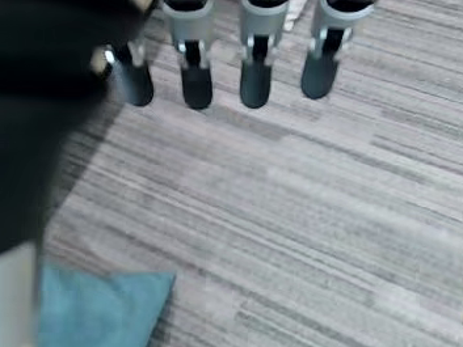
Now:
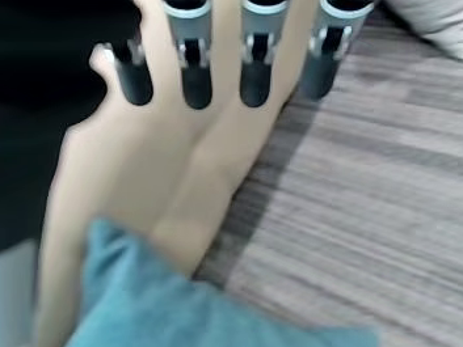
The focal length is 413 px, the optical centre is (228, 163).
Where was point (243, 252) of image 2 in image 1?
[63, 203]
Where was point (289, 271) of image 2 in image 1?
[105, 221]
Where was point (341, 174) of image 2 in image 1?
[165, 131]
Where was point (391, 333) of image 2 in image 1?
[187, 274]
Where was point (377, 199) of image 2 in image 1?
[192, 156]
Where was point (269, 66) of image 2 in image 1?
on the gripper
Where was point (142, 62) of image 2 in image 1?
on the gripper
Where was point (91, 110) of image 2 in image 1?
on the gripper
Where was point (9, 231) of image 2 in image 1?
on the gripper
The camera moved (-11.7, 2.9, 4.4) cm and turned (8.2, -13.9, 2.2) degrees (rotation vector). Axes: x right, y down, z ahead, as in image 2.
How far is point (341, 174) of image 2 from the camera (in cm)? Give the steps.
Match in image 1: (165, 131)
Lens distortion: small
Corrected for the turn = (165, 131) rotated by (-8.2, 13.9, -2.2) degrees = (266, 191)
Disparity in x = 266 - 341 = -75 px
Pixels from centre = 266 - 228 = 38 px
Depth = (focal length * move right - pixels from centre * move ahead) / disparity = (413 * (-11.7) - 38 * 4.4) / (-75) = (-4832.1 - 167.2) / (-75) = -4999.3 / (-75) = 66.7 cm
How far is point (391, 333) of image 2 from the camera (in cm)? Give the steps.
Match in image 1: (187, 274)
Lens distortion: small
Corrected for the turn = (187, 274) rotated by (-8.2, 13.9, -2.2) degrees = (294, 341)
Disparity in x = 294 - 391 = -97 px
Pixels from centre = 294 - 228 = 66 px
Depth = (focal length * move right - pixels from centre * move ahead) / disparity = (413 * (-11.7) - 66 * 4.4) / (-97) = (-4832.1 - 290.4) / (-97) = -5122.5 / (-97) = 52.8 cm
